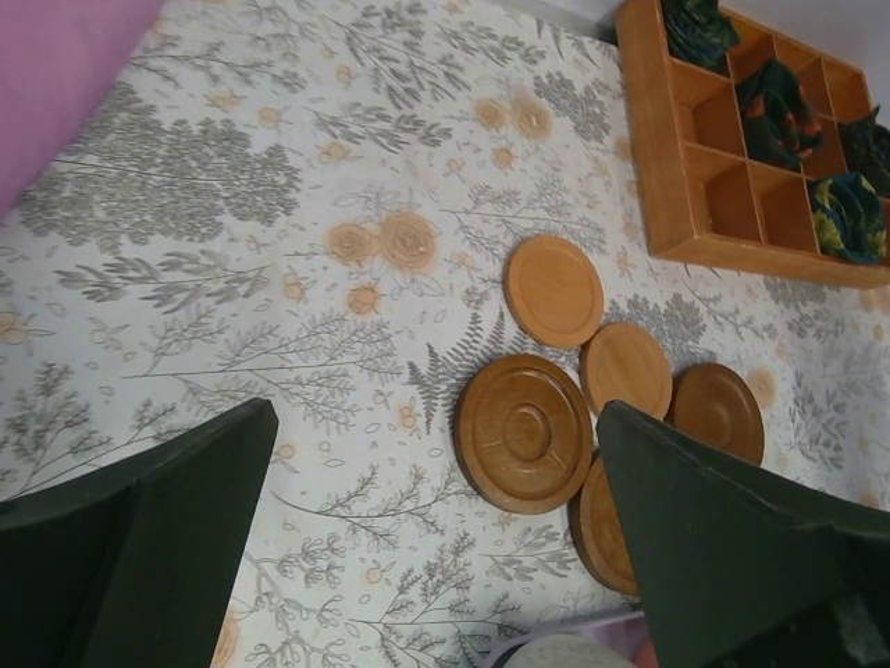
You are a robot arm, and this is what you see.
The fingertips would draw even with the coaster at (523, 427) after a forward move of 11.2 cm.
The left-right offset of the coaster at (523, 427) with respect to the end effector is 5.6 cm to the right.
